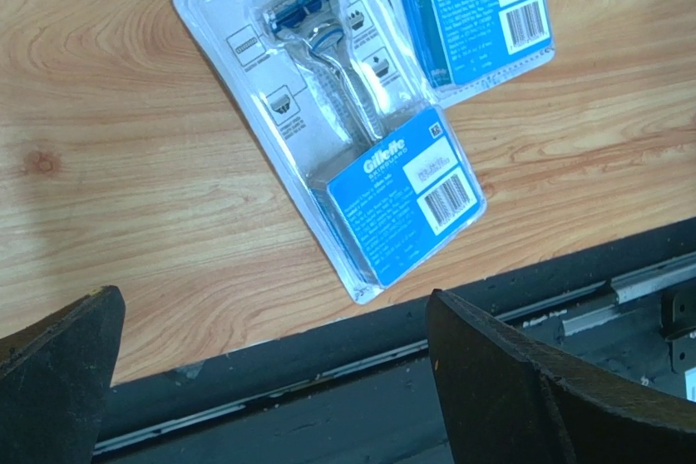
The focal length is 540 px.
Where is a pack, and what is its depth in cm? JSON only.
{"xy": [298, 36], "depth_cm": 26.7}
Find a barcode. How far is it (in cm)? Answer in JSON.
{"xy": [526, 27], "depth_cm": 31.2}
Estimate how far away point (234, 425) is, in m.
0.30
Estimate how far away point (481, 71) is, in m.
0.30
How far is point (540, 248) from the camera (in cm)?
36.3
